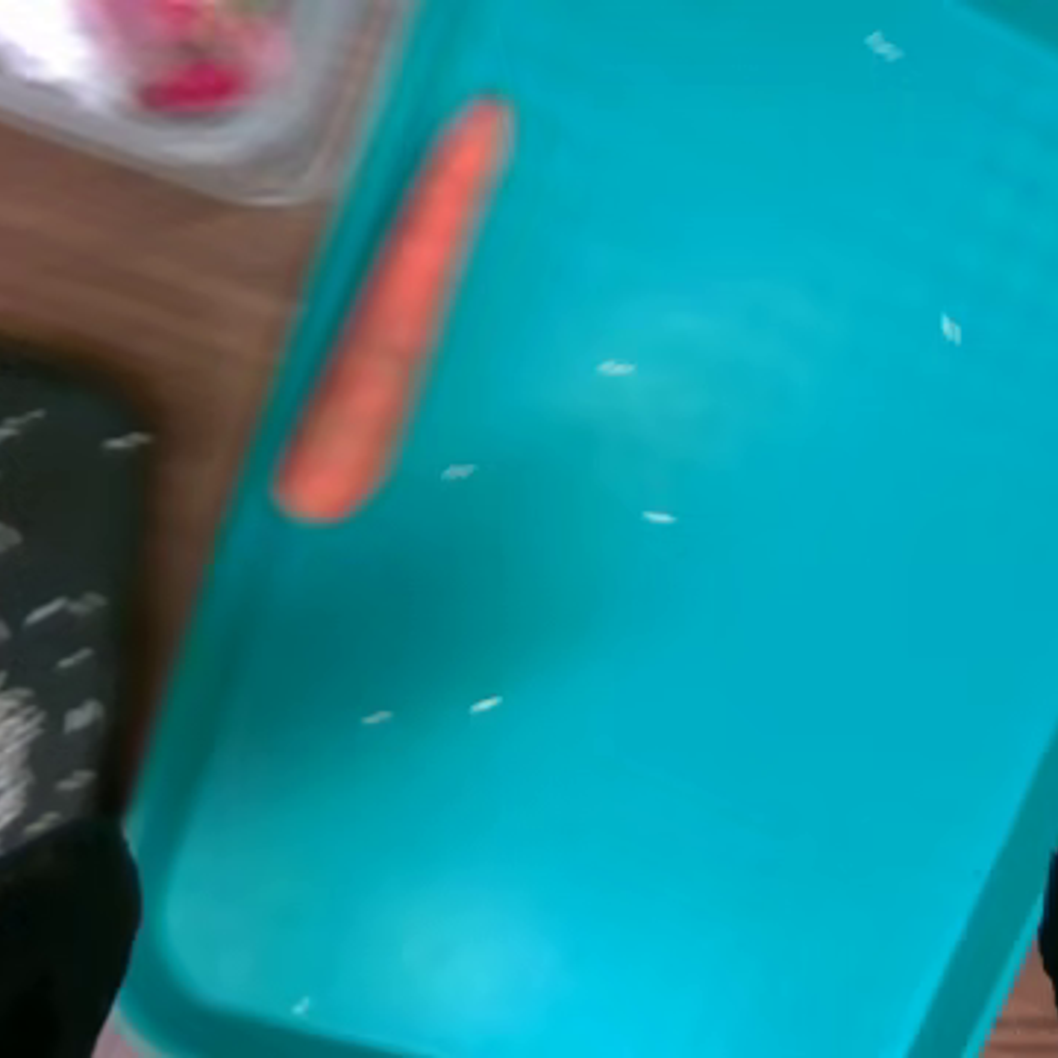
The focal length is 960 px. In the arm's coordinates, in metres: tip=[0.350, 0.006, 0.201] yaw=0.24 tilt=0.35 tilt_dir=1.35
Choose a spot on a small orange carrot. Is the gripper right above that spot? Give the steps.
Small orange carrot: pixel (339, 456)
Spot straight below the gripper: (484, 542)
Offset right in the image ≈ -0.040 m
Offset up in the image ≈ 0.028 m
Image right, in the arm's axes = (cos(yaw), sin(yaw)) = (cos(0.24), sin(0.24)) = (0.971, 0.238)
Image up, in the arm's axes = (-sin(yaw), cos(yaw)) = (-0.238, 0.971)
Move = offset right × image right + offset up × image up = -0.040 × (0.971, 0.238) + 0.028 × (-0.238, 0.971) = (-0.046, 0.018) m
Goal = tip + move = (0.350, 0.006) + (-0.046, 0.018) = (0.304, 0.024) m
Length of the move = √((-0.046)² + 0.018²) = 0.049 m
Lined up (within 0.02 m)? 0.049 ≥ 0.02, so no
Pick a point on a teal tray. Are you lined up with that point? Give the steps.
Teal tray: pixel (645, 724)
Spot straight below the gripper: (484, 542)
Offset right in the image ≈ 0.052 m
Offset up in the image ≈ -0.061 m
Image right, in the arm's axes = (cos(yaw), sin(yaw)) = (cos(0.24), sin(0.24)) = (0.971, 0.238)
Image up, in the arm's axes = (-sin(yaw), cos(yaw)) = (-0.238, 0.971)
Move = offset right × image right + offset up × image up = 0.052 × (0.971, 0.238) + (-0.061) × (-0.238, 0.971) = (0.065, -0.047) m
Goal = tip + move = (0.350, 0.006) + (0.065, -0.047) = (0.415, -0.041) m
Length of the move = √(0.065² + (-0.047)²) = 0.080 m
Lined up (within 0.02 m)? 0.080 ≥ 0.02, so no
